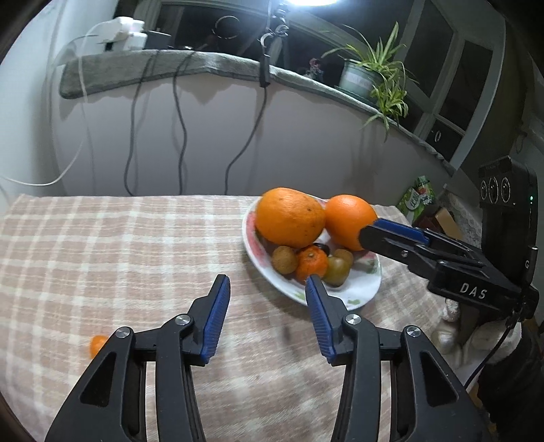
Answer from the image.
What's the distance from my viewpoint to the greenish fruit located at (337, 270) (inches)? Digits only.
8.3

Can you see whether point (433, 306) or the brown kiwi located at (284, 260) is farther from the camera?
point (433, 306)

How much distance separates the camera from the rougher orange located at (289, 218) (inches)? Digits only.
7.4

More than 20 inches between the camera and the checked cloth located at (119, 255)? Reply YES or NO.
NO.

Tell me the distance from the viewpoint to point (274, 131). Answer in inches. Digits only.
16.8

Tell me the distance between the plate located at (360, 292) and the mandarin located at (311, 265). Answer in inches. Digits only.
2.6

